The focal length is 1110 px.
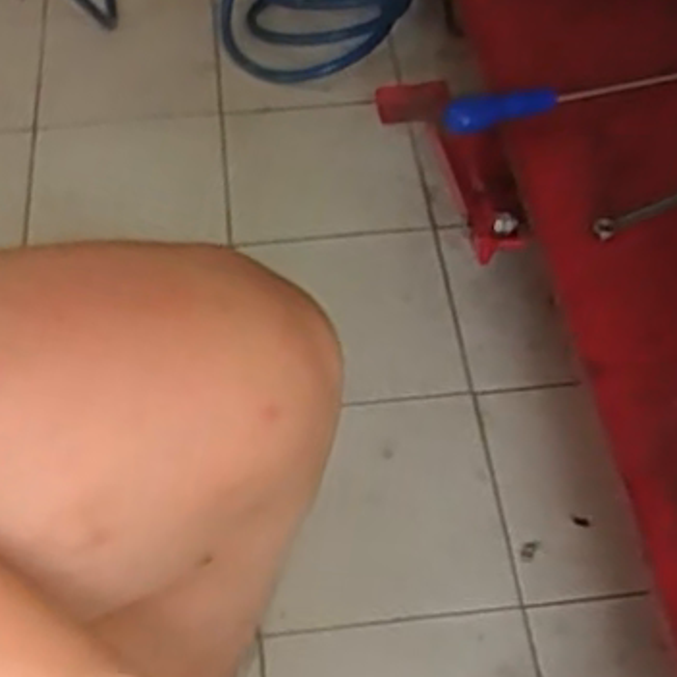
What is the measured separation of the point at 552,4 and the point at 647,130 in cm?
21.3

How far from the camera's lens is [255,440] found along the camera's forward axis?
1.159ft

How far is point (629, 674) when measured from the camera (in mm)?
795

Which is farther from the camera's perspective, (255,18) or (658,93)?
(255,18)

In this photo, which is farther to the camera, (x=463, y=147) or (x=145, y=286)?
(x=463, y=147)

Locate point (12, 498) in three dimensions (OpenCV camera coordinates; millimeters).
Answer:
(-98, 48, 333)

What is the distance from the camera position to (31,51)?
4.076 feet

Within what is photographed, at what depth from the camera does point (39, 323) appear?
0.34 meters

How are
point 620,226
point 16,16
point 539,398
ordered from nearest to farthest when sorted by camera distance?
point 620,226 < point 539,398 < point 16,16

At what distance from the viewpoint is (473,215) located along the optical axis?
0.87m

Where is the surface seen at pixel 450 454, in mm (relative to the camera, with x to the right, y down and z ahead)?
(91, 94, 904)

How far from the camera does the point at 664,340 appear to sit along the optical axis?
29.79 inches

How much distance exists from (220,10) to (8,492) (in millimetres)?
1024

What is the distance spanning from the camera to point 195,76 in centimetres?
121.0

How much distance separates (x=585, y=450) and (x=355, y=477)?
187 millimetres

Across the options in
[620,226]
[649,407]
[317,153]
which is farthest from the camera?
[317,153]

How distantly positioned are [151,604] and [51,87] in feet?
3.08

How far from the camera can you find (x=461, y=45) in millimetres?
1198

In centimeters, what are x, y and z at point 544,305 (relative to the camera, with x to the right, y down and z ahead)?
(18.0, -2.9, 96.6)

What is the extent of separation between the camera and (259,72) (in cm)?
120.0

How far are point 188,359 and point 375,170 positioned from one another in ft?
2.60

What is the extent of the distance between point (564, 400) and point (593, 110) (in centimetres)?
23.8
